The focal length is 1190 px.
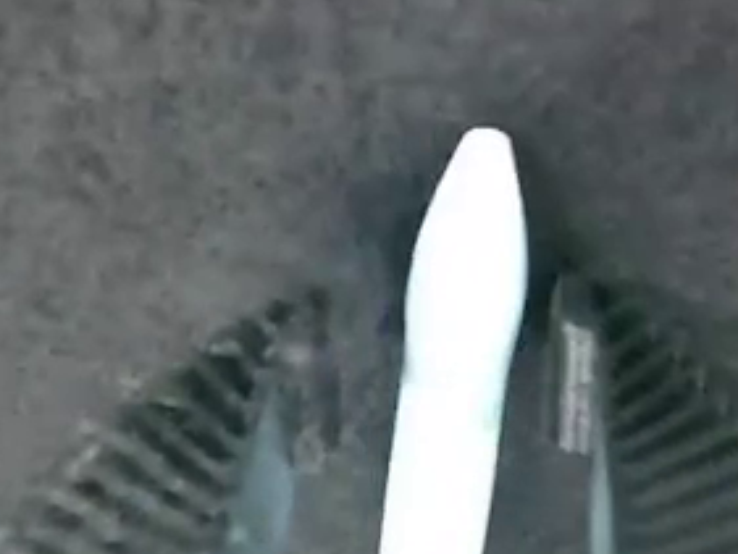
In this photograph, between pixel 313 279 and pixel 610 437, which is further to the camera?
pixel 313 279

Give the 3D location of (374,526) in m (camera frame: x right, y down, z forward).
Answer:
(0.001, 0.029, 0.143)

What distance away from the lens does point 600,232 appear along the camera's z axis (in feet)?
0.395

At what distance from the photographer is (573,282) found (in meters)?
0.121

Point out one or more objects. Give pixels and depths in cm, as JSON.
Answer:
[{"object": "pen", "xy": [450, 413], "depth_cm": 12.4}]

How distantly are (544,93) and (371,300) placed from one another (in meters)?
0.030

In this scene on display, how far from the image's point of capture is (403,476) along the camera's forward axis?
13.1cm

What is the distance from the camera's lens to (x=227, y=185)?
4.85 inches

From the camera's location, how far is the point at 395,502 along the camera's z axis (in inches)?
5.29

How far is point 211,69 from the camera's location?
0.116 metres

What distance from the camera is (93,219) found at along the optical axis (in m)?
0.128

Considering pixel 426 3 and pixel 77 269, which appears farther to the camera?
pixel 77 269

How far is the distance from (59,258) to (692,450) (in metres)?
0.070

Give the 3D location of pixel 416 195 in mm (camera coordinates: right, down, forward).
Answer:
(5, -8, 121)

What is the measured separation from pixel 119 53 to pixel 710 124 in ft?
0.189

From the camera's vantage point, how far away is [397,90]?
4.50 inches

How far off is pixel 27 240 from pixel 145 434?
0.117 ft
